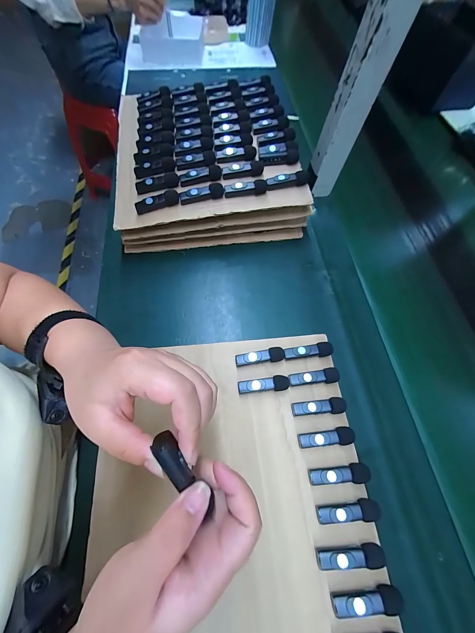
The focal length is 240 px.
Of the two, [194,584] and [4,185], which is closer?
[194,584]

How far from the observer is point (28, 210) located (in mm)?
1307

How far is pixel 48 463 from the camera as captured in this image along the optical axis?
0.831 feet

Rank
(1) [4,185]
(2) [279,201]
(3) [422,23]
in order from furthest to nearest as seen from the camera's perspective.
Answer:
(1) [4,185] > (3) [422,23] > (2) [279,201]

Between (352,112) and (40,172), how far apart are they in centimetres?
179.1

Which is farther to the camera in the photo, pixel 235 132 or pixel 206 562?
pixel 235 132

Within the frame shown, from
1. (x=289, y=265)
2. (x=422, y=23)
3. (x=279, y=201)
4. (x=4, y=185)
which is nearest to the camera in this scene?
(x=279, y=201)

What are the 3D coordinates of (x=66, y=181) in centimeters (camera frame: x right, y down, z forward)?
(-99.1, -78.4, 142.0)

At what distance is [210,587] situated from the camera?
5.19 inches

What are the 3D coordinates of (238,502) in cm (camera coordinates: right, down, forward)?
(0.1, 11.5, 15.1)

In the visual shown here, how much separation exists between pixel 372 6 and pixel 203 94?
0.290m

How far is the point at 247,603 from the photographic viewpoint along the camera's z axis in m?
0.236

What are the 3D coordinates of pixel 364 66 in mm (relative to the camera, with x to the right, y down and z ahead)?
(150, -294, 288)

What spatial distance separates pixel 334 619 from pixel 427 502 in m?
0.154

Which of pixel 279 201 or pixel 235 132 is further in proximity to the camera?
pixel 235 132

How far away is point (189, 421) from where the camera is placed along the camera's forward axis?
0.148 m

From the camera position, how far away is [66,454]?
0.942 feet

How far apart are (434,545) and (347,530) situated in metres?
0.095

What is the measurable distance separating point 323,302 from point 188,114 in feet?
1.320

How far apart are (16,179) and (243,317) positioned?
6.033 ft

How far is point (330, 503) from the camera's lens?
26.4cm

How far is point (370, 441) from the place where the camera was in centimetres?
29.5

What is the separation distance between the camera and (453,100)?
59.6cm
